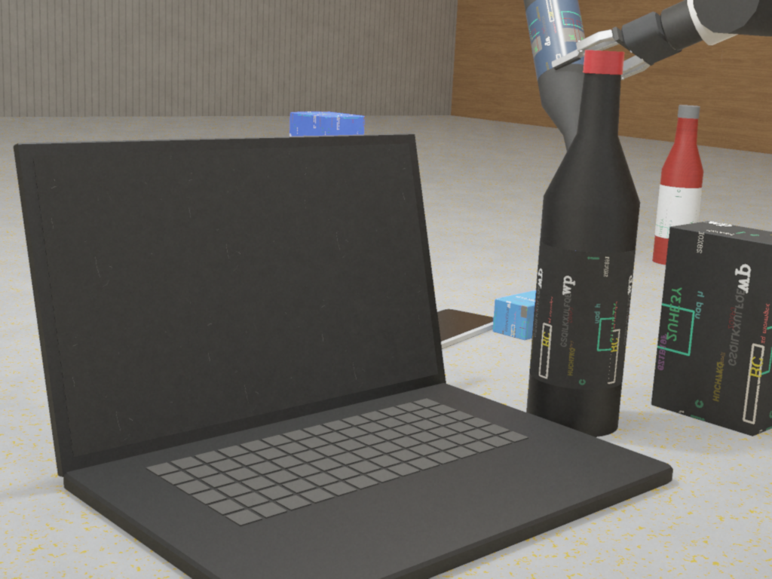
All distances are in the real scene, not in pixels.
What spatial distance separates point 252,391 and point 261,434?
0.113 ft

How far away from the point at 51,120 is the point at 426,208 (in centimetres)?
196.3

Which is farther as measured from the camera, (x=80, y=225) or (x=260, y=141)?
(x=260, y=141)

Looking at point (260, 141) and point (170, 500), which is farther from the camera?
point (260, 141)

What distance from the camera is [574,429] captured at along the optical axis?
2.874ft

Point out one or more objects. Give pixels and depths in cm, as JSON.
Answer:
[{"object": "bottle", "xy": [550, 45], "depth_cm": 153.4}]

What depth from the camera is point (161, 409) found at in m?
0.778

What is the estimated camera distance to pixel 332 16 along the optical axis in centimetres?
435.7

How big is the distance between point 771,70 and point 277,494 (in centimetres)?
331.9

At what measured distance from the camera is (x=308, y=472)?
0.746 meters

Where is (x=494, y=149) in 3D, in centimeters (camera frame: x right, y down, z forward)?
(32.9, -42.2, 332.4)

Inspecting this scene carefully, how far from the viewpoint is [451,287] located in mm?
1398

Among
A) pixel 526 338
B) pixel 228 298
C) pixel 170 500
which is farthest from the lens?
pixel 526 338

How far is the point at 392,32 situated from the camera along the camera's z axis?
4.559 meters

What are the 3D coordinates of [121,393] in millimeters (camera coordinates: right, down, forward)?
(-182, 72, 758)

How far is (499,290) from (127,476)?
748 millimetres

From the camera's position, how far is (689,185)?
1.588 meters

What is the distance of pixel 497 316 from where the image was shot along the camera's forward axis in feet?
3.877
